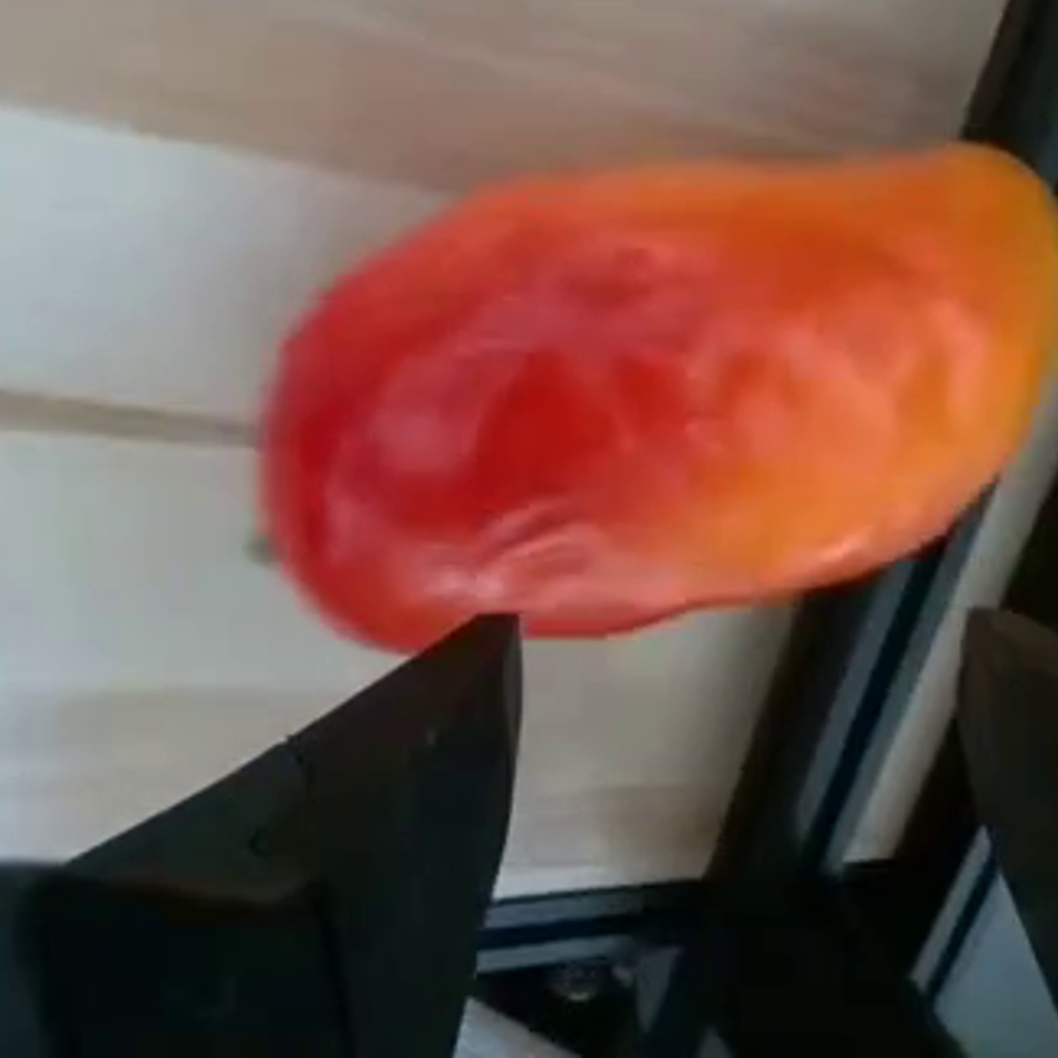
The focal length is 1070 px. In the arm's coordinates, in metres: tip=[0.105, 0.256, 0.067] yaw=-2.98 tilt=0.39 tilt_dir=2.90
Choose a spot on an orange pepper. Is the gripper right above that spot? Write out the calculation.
Orange pepper: pixel (788, 321)
Where the gripper would land: (532, 349)
Gap right in the picture ~ 0.023 m
Gap up in the picture ~ 0.018 m
Picture right, in the arm's axes = (cos(yaw), sin(yaw)) = (cos(-2.98), sin(-2.98)) = (-0.987, -0.161)
Picture up, in the arm's axes = (-sin(yaw), cos(yaw)) = (0.161, -0.987)
Move = gap right * picture right + gap up * picture up = 0.023 * (-0.987, -0.161) + 0.018 * (0.161, -0.987) = (-0.020, -0.021) m
New position = tip + move = (0.105, 0.256) + (-0.020, -0.021) = (0.085, 0.235) m
Length of the move = sqrt((-0.020)**2 + (-0.021)**2) = 0.029 m
Lined up (within 0.02 m)? 0.029 >= 0.02, so no
